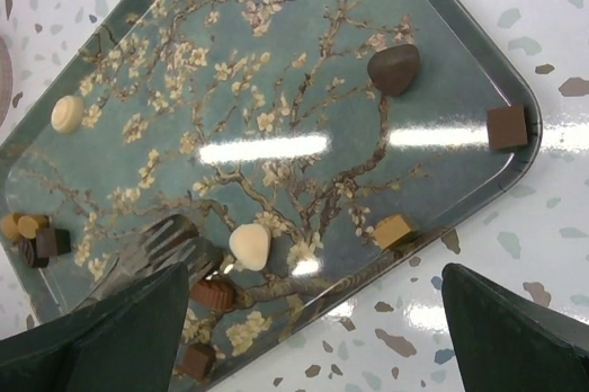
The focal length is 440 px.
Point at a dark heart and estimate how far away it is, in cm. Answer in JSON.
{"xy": [393, 68], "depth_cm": 27.4}
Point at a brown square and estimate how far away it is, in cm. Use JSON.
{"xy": [506, 123], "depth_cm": 25.9}
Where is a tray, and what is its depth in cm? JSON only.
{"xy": [235, 112], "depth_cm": 34.4}
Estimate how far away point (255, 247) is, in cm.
31.9
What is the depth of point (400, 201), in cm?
30.0
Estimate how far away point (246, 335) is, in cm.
35.0
